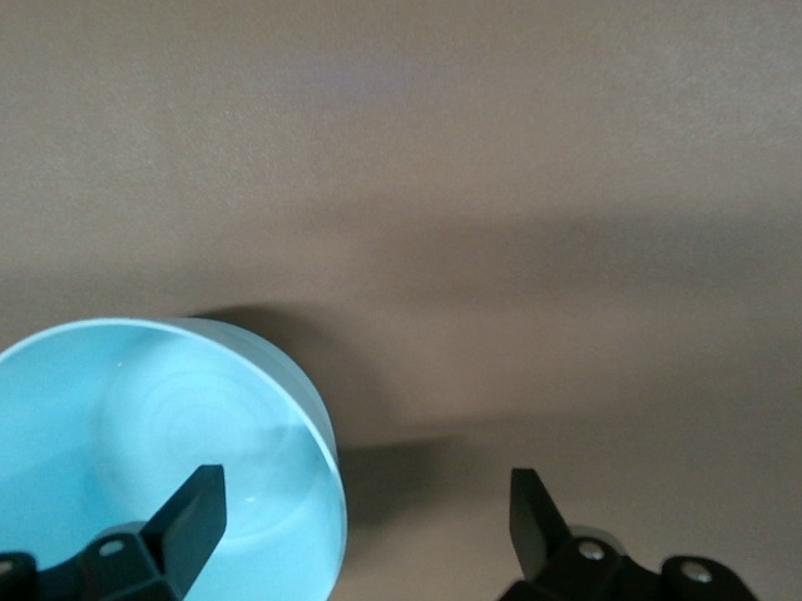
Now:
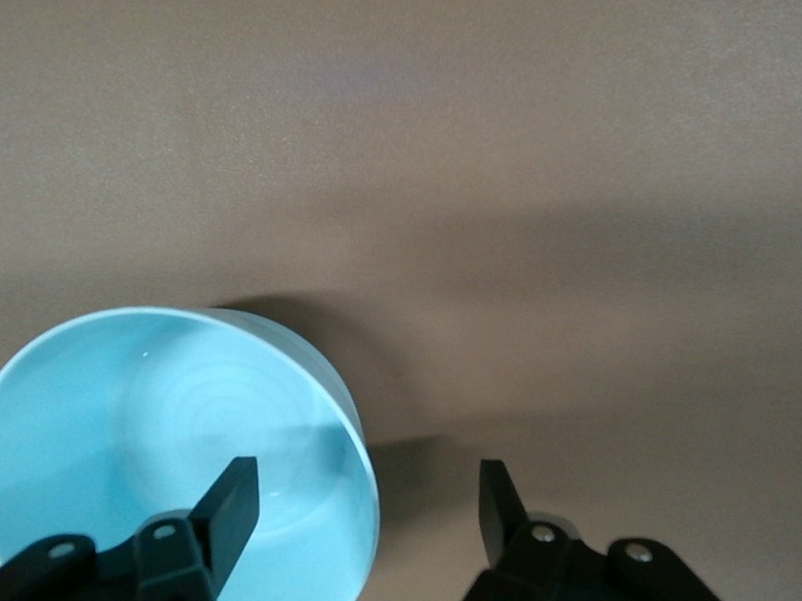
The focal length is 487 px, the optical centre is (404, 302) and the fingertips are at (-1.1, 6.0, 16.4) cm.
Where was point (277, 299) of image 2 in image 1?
[255, 309]
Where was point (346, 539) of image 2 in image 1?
[320, 542]
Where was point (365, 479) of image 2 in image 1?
[336, 486]
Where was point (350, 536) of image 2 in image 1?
[323, 540]
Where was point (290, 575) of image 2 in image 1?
[262, 579]
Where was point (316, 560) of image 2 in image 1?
[289, 564]
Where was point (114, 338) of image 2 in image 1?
[89, 347]
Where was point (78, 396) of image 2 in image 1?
[52, 401]
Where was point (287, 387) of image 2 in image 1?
[262, 395]
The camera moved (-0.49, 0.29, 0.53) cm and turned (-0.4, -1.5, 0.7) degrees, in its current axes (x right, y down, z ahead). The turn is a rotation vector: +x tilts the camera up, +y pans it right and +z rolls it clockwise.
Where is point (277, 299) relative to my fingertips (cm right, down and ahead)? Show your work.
Match in image 1: (255, 309)
Lens distortion: small
Corrected for the turn = (255, 309) rotated by (0.4, 1.5, -0.7) degrees = (269, 307)
Parallax in x = 269 − 277 = -8 px, too small to triangulate
Depth by eye ≈ 16.8 cm
Right of the camera = (x − centre x) × depth / focal length = (277 − 404) × 16.8 / 487 = -4.4 cm
Down from the camera = (y − centre y) × depth / focal length = (299 − 302) × 16.8 / 487 = -0.1 cm
Offset = (right, down, depth) − fingertips = (-4.4, -0.1, 16.8) − (-1.1, 6.0, 16.4) = (-3.3, -6.1, 0.4) cm
Would the fingertips close on that exact spot? no
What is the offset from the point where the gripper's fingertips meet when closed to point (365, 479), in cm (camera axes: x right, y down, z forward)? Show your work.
Match in image 1: (336, 486)
Lens distortion: small
Corrected for the turn = (336, 486) rotated by (0.4, 1.5, -0.7) degrees = (351, 482)
Parallax in x = 351 − 365 = -14 px
Pixels from centre = 351 − 404 = -53 px
Depth = (focal length × move right − pixels from centre × move ahead) / parallax = (487 × (-0.49) − (-53) × 0.53) / (-14) = (-238.63 − (-28.09)) / (-14) = -210.54 / (-14) = 15.0 cm
Right of the camera = (x − centre x) × depth / focal length = (365 − 404) × 15.0 / 487 = -1.2 cm
Down from the camera = (y − centre y) × depth / focal length = (479 − 302) × 15.0 / 487 = 5.5 cm
Offset = (right, down, depth) − fingertips = (-1.2, 5.5, 15.0) − (-1.1, 6.0, 16.4) = (-0.1, -0.5, -1.4) cm
Would the fingertips close on that exact spot? yes
